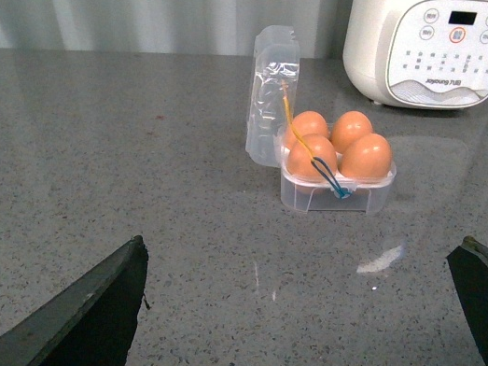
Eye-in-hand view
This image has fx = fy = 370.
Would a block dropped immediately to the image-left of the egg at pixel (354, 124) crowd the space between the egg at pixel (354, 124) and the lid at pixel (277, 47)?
yes
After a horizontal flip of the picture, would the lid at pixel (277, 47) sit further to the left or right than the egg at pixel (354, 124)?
right
